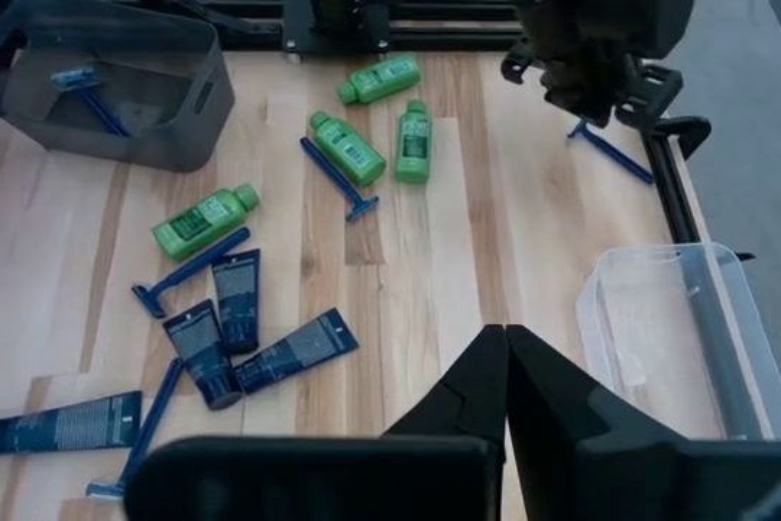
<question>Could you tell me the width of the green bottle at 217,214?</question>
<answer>3.8 centimeters</answer>
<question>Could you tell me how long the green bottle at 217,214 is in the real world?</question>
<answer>9.9 centimeters</answer>
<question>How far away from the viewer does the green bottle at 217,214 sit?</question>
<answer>45.6 centimeters</answer>
